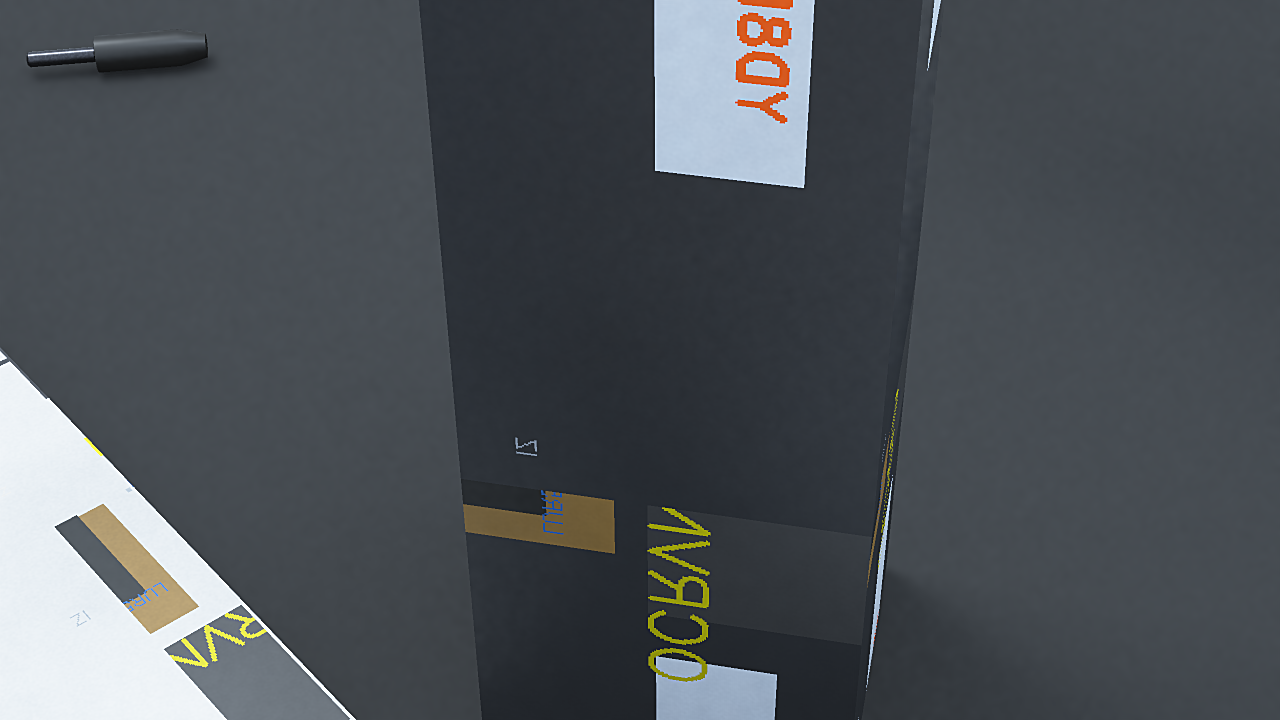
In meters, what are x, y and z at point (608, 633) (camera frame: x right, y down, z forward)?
(-0.005, 0.046, 0.352)

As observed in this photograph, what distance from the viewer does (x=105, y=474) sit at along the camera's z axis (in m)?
0.425

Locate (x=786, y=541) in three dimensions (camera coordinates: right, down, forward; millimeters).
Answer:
(23, 28, 329)

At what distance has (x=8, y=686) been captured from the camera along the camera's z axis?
384mm

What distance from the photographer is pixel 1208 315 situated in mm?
479

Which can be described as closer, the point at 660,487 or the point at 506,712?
the point at 660,487

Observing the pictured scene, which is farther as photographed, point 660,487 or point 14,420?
point 14,420

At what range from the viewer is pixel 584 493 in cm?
33.1

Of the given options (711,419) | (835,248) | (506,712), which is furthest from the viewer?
(506,712)

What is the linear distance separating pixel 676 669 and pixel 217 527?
12.1 cm

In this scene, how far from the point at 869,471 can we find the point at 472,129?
80 mm

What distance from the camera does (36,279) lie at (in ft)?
1.611

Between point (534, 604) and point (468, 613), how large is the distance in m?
0.064

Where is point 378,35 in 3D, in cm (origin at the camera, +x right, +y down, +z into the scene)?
(-7.1, -8.8, 56.9)

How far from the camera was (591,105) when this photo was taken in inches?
11.11

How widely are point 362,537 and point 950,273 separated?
154mm

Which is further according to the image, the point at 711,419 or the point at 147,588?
the point at 147,588

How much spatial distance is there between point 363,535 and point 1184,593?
164 mm

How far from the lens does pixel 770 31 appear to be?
0.269 meters

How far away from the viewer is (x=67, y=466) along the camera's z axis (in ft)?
1.401

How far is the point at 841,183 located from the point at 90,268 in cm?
26.3

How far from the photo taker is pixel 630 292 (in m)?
0.302

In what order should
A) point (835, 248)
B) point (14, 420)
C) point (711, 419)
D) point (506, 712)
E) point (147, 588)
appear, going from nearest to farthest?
point (835, 248) < point (711, 419) < point (506, 712) < point (147, 588) < point (14, 420)
